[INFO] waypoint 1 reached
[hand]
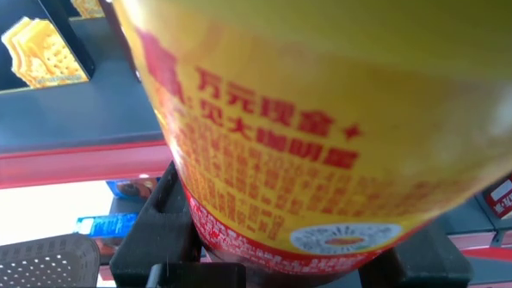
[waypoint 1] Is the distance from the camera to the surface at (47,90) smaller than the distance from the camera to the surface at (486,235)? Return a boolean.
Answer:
true
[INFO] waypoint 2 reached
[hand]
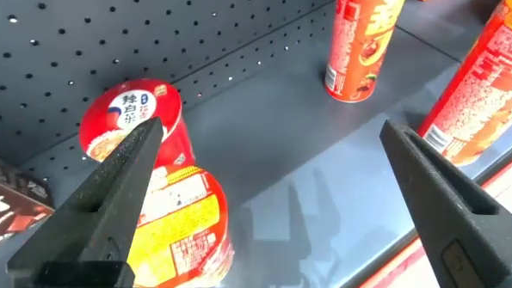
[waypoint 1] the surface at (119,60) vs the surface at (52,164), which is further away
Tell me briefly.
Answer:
Looks like the surface at (119,60).
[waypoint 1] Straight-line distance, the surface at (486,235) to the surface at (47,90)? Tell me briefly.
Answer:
Looks like 852 mm.
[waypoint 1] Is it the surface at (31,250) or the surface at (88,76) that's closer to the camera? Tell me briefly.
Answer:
It's the surface at (31,250).
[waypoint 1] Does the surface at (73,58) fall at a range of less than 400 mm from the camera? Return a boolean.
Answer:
true
